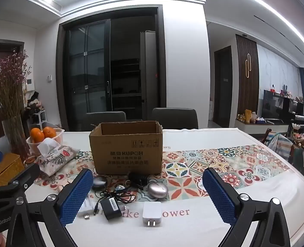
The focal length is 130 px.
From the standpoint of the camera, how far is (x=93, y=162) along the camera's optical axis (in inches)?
19.48

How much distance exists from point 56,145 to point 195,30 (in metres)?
1.897

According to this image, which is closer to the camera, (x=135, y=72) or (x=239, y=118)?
(x=239, y=118)

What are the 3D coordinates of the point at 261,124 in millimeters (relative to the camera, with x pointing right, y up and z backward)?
(2308, 12, -2101)

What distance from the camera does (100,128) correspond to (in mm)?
488

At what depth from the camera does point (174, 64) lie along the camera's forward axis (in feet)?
4.951

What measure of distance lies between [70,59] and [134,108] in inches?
89.34

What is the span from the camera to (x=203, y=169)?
1.445ft

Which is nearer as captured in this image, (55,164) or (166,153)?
(55,164)

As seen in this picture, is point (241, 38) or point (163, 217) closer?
point (163, 217)

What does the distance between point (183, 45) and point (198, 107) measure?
83.8cm

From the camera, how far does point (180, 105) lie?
1.660 m

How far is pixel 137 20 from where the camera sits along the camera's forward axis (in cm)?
177.2

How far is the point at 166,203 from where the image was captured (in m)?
0.303

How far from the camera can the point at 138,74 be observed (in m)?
3.489

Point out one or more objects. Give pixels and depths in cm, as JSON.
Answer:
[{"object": "white plug adapter", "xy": [152, 214], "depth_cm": 25.0}, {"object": "black adapter", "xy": [110, 208], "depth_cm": 25.5}]

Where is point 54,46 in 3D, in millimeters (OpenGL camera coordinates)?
(-1438, 1195, -1333)

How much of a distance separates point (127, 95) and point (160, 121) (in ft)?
8.743
